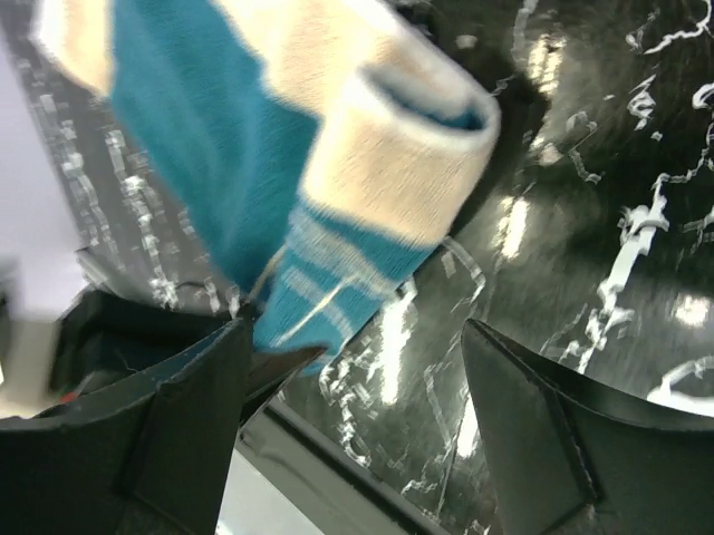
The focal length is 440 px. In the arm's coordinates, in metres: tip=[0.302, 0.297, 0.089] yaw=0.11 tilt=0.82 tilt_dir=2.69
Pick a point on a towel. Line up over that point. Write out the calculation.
Towel: pixel (365, 181)
Where the gripper would land: (459, 265)
Gap right in the picture: about -0.010 m
Gap up in the picture: about 0.045 m
Picture right, in the arm's axes = (cos(yaw), sin(yaw)) = (cos(0.11), sin(0.11)) = (0.994, 0.110)
Picture up, in the arm's axes = (-sin(yaw), cos(yaw)) = (-0.110, 0.994)
Move = gap right * picture right + gap up * picture up = -0.010 * (0.994, 0.110) + 0.045 * (-0.110, 0.994) = (-0.015, 0.044) m
New position = tip + move = (0.302, 0.297) + (-0.015, 0.044) = (0.287, 0.341) m
Length of the move = sqrt((-0.015)^2 + 0.044^2) = 0.046 m
Lined up to begin with (within 0.02 m)? 0.046 >= 0.02, so no
